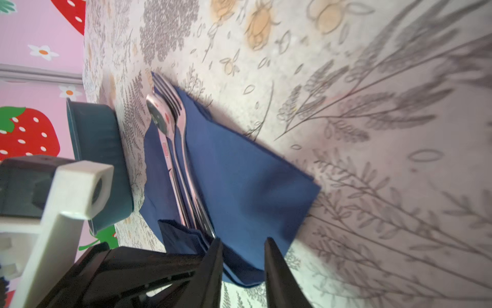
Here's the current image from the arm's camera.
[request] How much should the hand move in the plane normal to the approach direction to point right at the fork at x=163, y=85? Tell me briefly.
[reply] Go 7.6 centimeters left and 6.5 centimeters up.
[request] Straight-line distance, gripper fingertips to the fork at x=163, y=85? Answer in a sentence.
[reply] The straight-line distance between the gripper tips and the fork at x=163, y=85 is 15.3 centimeters.
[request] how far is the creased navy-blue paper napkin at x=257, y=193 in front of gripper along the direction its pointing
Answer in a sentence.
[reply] In the pointing direction, the distance still to close between the jaws and the creased navy-blue paper napkin at x=257, y=193 is 2.5 centimeters.
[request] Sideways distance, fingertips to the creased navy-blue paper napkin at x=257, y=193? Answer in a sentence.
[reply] Measured sideways from the fingers, the position of the creased navy-blue paper napkin at x=257, y=193 is 1.0 centimeters right.
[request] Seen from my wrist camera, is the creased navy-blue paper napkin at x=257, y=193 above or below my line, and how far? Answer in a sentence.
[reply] The TCP, moving up or down in the tool frame to center on the creased navy-blue paper napkin at x=257, y=193, needs to go 1.5 centimeters up.
